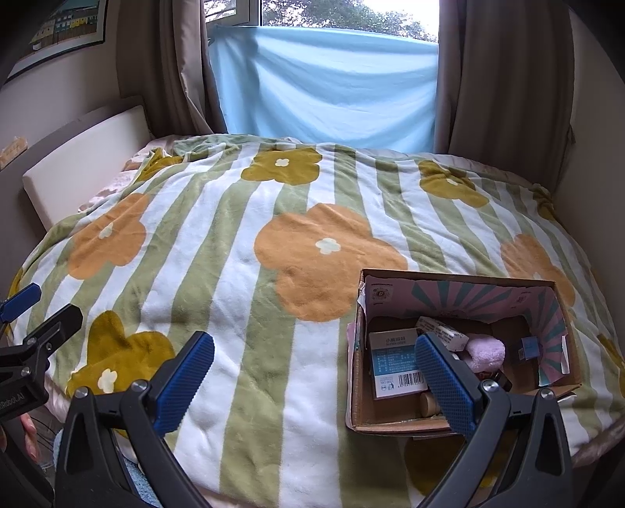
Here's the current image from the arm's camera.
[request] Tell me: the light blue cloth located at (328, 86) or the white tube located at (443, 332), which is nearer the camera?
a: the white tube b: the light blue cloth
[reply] a
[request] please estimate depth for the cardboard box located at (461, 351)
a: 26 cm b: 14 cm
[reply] a
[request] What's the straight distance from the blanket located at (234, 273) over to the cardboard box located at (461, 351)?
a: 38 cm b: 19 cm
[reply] a
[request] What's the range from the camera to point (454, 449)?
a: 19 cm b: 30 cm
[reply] a
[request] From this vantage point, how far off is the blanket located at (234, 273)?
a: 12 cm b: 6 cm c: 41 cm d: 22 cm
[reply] c
